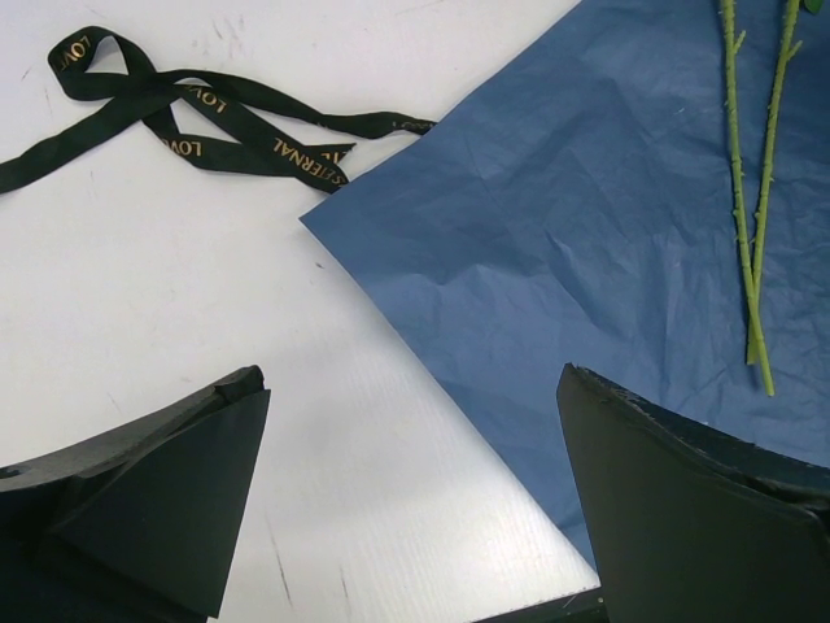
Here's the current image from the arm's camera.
For the dark blue sheet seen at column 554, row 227, what's the left/right correction for the gripper, in centimeters? Reply in plain English.
Answer:
The arm's lateral step to align the jaws with the dark blue sheet is 9.9 centimeters right.
From the wrist camera, does the black ribbon show up left or right of the gripper? Reply in plain English.
Answer:
The side of the gripper that the black ribbon is on is the left.
